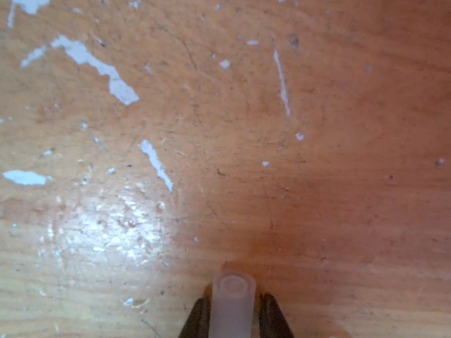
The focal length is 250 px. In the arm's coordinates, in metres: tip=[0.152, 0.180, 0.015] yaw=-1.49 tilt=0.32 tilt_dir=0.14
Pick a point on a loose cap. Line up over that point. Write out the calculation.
Loose cap: at (231, 332)
Spot straight below the gripper: (233, 308)
Offset right in the image ≈ -0.001 m
Offset up in the image ≈ -0.008 m
Image right, in the arm's axes = (cos(yaw), sin(yaw)) = (cos(-1.49), sin(-1.49)) = (0.081, -0.997)
Image up, in the arm's axes = (-sin(yaw), cos(yaw)) = (0.997, 0.081)
Move = offset right × image right + offset up × image up = -0.001 × (0.081, -0.997) + (-0.008) × (0.997, 0.081) = (-0.008, 0.000) m
New position = tip + move = (0.152, 0.180) + (-0.008, 0.000) = (0.144, 0.180) m
Distance to move = √((-0.008)² + 0.000²) = 0.008 m
Already lined up (within 0.02 m)? 0.008 < 0.02, so yes
